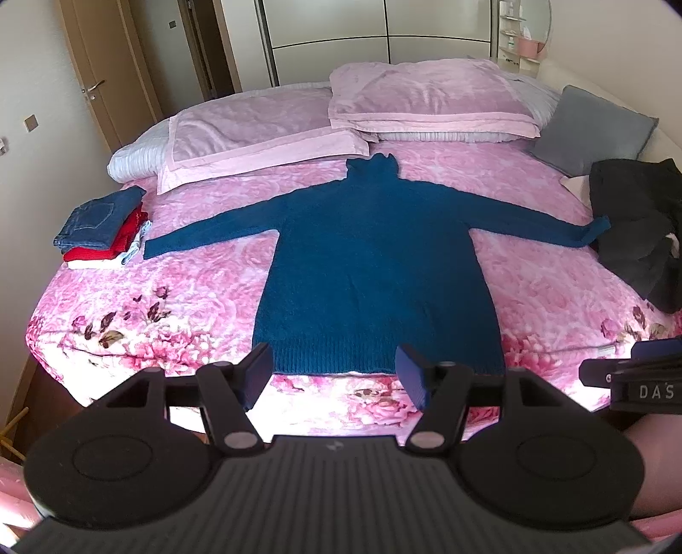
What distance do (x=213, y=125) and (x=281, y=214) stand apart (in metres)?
0.500

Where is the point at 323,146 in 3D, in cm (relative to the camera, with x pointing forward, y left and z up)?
(96.5, 3.5, 40.4)

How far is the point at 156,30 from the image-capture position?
2317 mm

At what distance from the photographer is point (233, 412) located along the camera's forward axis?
0.232 feet

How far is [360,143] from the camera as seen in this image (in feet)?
3.175

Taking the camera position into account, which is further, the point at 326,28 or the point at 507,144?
the point at 326,28

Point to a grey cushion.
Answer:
(597, 128)

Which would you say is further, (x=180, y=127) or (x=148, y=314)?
(x=180, y=127)

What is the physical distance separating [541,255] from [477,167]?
0.408 metres

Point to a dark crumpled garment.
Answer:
[640,230]

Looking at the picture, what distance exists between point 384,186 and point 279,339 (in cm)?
52.1

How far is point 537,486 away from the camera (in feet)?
0.131

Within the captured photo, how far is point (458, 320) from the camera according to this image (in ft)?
1.764

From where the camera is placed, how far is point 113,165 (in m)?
1.042

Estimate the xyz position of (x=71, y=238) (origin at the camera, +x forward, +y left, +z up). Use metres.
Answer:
(0.701, 0.780, 0.103)

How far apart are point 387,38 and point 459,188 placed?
1804 millimetres

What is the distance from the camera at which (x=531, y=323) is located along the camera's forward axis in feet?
1.695

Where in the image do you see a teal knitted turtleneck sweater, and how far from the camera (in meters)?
[375, 256], 0.674 meters

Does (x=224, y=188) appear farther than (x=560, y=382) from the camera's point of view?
Yes

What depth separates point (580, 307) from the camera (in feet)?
1.687

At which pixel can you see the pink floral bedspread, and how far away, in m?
[171, 290], 0.679 m
